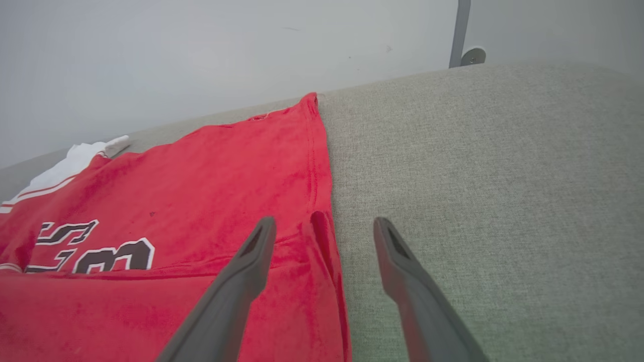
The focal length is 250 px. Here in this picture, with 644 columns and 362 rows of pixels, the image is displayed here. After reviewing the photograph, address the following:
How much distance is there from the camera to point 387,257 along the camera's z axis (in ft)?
0.289

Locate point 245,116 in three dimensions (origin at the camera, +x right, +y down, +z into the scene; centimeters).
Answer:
(-9.3, -7.8, 30.2)

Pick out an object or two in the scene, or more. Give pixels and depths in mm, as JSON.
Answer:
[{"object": "metal post", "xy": [460, 30], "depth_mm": 402}, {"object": "garment", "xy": [201, 176], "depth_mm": 235}]

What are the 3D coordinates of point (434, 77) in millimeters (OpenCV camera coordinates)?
(128, -117, 277)

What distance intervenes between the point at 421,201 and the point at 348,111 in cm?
13.0

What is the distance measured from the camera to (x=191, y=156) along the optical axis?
25.9 centimetres

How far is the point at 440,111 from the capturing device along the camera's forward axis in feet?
0.767

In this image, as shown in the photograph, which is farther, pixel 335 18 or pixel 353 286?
pixel 335 18

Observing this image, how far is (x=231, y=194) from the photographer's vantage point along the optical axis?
210 mm

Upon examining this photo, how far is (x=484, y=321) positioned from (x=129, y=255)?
250mm

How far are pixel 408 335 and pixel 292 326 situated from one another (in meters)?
0.090

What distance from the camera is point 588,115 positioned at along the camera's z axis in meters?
0.200

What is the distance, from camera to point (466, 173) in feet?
0.603

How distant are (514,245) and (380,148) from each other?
4.60 inches

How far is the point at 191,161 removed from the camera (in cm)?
25.4

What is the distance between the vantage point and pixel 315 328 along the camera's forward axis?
13.6cm

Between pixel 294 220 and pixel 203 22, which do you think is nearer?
pixel 294 220

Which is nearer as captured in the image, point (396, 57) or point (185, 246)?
point (185, 246)
